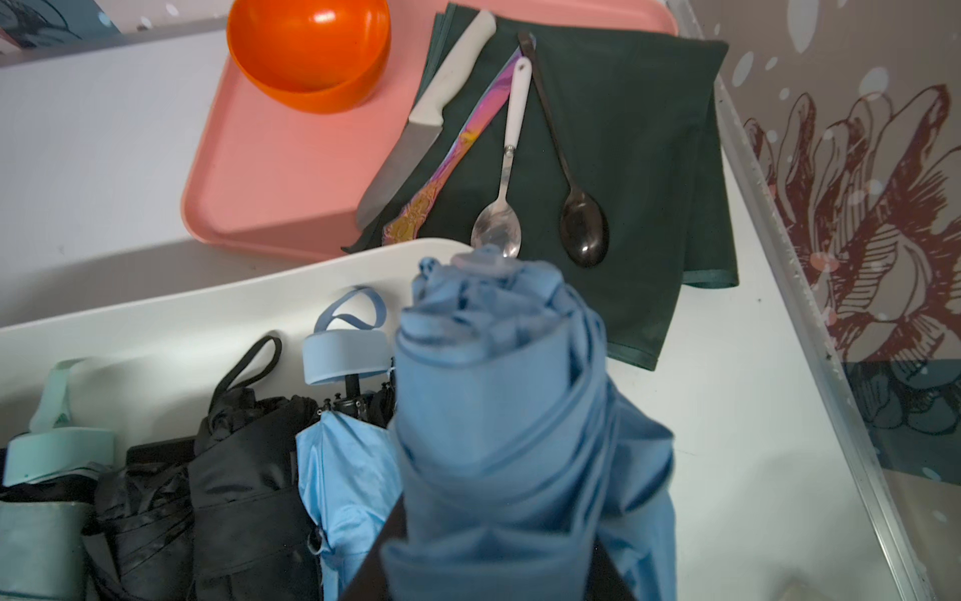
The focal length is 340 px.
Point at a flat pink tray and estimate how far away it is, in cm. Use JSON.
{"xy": [271, 172], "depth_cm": 27.5}
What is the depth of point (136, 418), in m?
0.231
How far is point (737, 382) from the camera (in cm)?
25.5
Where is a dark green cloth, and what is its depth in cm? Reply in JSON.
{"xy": [623, 156], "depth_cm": 26.9}
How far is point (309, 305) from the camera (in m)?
0.228
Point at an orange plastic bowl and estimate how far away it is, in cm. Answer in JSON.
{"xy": [307, 51], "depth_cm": 26.6}
